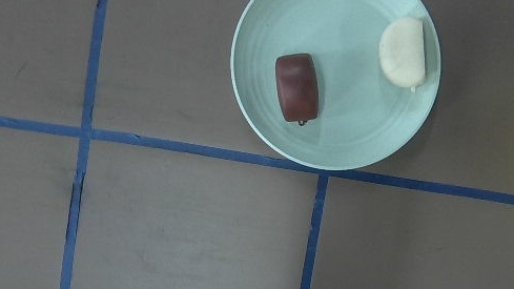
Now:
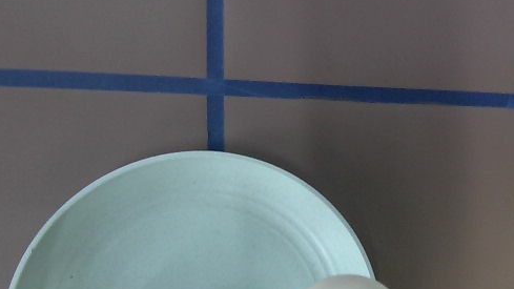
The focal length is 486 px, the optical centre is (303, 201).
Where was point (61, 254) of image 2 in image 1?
[265, 9]
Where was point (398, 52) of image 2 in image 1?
out of view
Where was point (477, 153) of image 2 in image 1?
out of view
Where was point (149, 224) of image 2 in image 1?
[313, 4]
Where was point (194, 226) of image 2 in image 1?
[337, 10]
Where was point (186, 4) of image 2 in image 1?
out of view
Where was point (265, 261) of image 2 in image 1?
[375, 38]
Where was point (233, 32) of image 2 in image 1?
out of view
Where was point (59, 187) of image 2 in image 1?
out of view
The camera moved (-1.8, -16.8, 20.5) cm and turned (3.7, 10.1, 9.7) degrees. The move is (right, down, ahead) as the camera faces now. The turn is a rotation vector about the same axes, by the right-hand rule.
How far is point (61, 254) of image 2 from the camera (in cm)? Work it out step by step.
In image 1: (265, 9)
Lens distortion: small
Corrected for the turn = (265, 9) rotated by (-3.7, -10.1, -9.7) degrees = (149, 55)
Parallax in y = 55 - 254 = -199 px
Pixels from centre = 55 - 201 = -146 px
Depth = (focal length * move down - pixels from centre * move ahead) / parallax = (486 * (-16.8) - (-146) * 20.5) / (-199) = (-8164.8 - (-2993)) / (-199) = -5171.8 / (-199) = 26.0 cm
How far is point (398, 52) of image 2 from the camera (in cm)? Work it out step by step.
In image 1: out of view, so can't triangulate
Depth by eye: about 31.0 cm
